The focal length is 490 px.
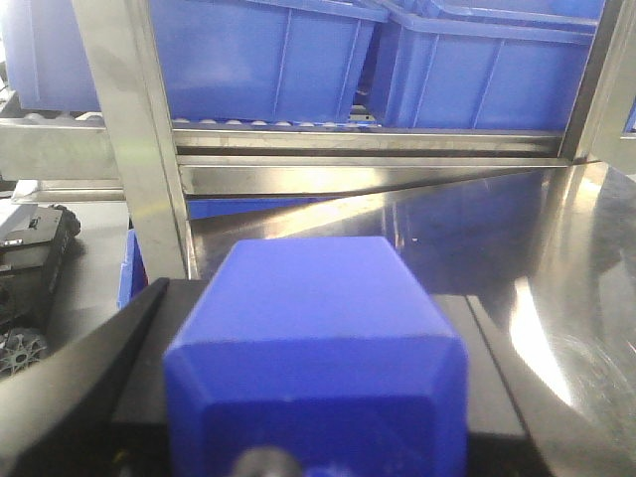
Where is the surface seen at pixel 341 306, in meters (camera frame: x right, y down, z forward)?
(0.006, 0.015, 0.079)

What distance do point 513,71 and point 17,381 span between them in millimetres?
731

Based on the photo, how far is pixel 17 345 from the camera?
3.992 ft

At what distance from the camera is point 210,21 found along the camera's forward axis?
0.586 m

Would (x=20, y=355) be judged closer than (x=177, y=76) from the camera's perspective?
No

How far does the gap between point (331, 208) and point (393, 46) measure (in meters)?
0.239

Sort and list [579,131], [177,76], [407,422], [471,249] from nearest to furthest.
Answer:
1. [407,422]
2. [471,249]
3. [177,76]
4. [579,131]

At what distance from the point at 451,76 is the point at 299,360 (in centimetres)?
66.7

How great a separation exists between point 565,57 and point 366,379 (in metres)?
0.757

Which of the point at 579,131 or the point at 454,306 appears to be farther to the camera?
the point at 579,131

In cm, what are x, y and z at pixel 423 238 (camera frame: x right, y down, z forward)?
(13.8, 2.5, 56.6)

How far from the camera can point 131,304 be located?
4.09 inches

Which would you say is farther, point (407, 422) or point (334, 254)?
point (334, 254)

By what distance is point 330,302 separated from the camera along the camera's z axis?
0.266 feet

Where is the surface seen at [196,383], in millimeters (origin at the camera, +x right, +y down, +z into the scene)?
(-14, 22, 65)

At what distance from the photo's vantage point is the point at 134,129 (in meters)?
0.512

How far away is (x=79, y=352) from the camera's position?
0.278 feet

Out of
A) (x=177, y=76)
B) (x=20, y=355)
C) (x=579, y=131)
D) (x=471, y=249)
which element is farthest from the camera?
(x=20, y=355)

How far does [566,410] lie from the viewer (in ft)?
0.248

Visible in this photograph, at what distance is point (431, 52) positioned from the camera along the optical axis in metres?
0.639

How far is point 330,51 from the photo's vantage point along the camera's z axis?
0.657 m

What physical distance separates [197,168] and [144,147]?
6.6cm

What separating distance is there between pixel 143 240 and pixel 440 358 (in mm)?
555
